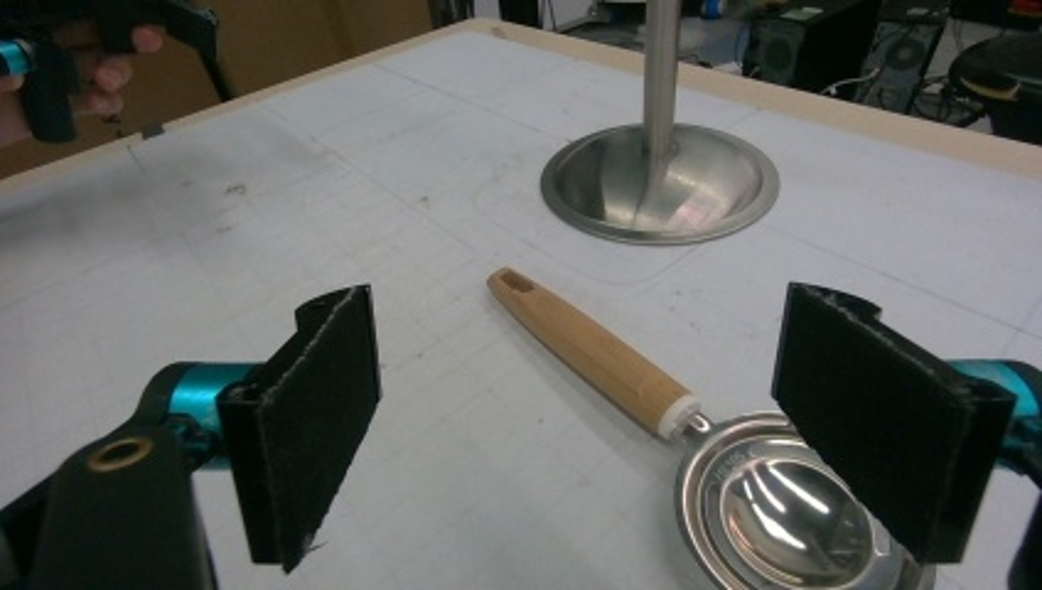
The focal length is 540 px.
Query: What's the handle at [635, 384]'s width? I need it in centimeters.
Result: roughly 2.2 cm
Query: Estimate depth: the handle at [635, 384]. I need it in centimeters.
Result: roughly 20.3 cm
